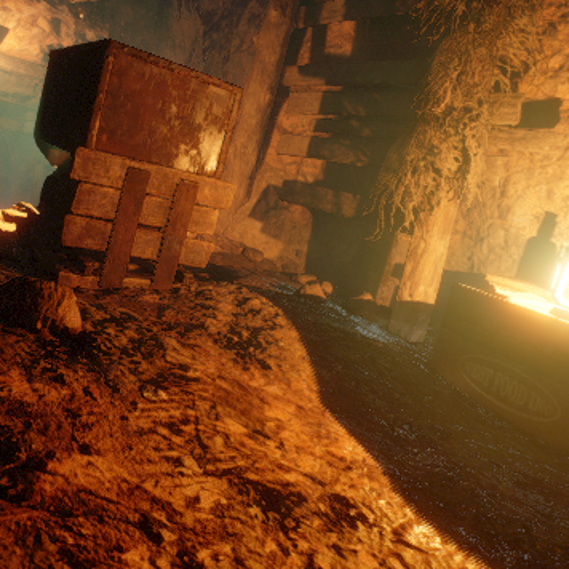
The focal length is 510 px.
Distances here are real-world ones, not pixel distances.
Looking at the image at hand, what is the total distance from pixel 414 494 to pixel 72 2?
9.08 metres

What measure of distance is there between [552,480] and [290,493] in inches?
55.5

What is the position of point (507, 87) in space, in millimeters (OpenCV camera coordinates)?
(1671, -1524, 3999)

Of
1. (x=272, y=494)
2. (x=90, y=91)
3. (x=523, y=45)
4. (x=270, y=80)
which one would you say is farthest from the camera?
(x=270, y=80)

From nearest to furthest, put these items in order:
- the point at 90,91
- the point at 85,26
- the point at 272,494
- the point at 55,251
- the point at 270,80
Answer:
the point at 272,494 → the point at 90,91 → the point at 55,251 → the point at 270,80 → the point at 85,26

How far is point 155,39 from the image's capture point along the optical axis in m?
8.51

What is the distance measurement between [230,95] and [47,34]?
792 cm

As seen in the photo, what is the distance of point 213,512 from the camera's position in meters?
1.57

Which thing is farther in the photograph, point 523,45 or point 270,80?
point 270,80

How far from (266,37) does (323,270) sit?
2795mm

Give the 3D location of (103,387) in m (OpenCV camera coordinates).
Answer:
(-0.69, 0.38, 1.90)

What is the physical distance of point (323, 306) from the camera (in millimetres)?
4175

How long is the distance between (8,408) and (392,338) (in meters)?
3.08

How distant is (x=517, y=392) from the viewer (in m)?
2.98

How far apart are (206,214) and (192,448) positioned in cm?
201

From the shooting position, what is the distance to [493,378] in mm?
3102

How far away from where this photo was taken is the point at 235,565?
1402mm

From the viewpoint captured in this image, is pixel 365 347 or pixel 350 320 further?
pixel 350 320

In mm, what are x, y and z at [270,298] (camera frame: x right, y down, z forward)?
(-121, 80, 3782)

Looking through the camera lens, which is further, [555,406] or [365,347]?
[365,347]

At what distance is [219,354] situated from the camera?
8.83ft

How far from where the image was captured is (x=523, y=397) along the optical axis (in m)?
2.95

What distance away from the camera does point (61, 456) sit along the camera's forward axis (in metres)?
1.52
